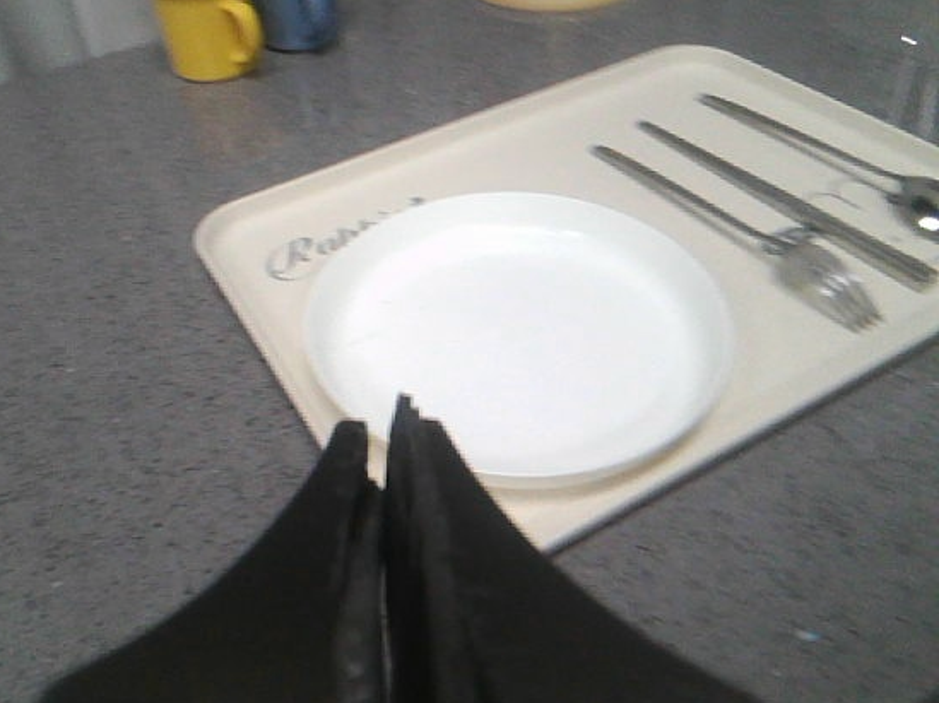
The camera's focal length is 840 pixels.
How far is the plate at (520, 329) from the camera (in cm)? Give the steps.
True span ≈ 18.7 cm
Opposite edges: (333, 249), (706, 418)
Span in pixels = sqrt((706 - 333)^2 + (418 - 249)^2) = 409 px
Distance = focal length * true span / span in pixels = 840 * 18.7 / 409 = 38.4 cm
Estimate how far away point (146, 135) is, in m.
0.574
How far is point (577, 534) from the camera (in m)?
0.305
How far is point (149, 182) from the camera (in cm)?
52.7
